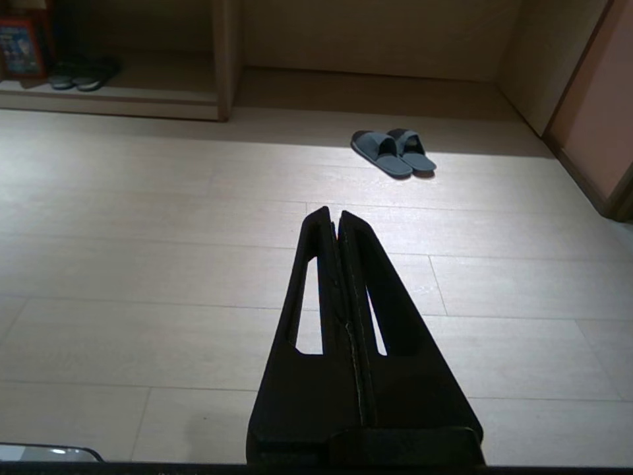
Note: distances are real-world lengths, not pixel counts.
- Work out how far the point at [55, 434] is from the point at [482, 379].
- My estimate is 30.7 in.
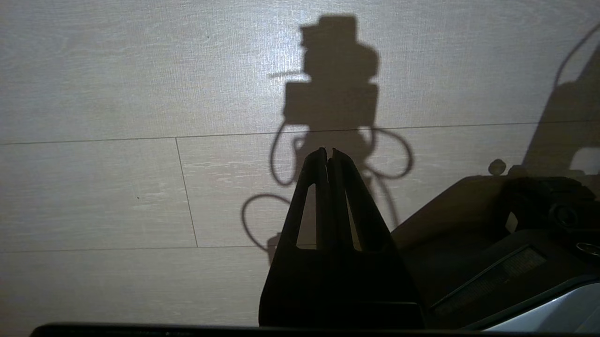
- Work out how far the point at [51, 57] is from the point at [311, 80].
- My estimate is 14.2 in.
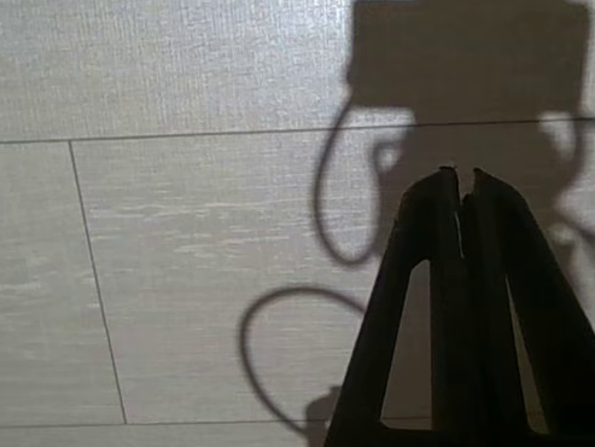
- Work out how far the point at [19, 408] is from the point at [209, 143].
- My estimate is 9.2 in.
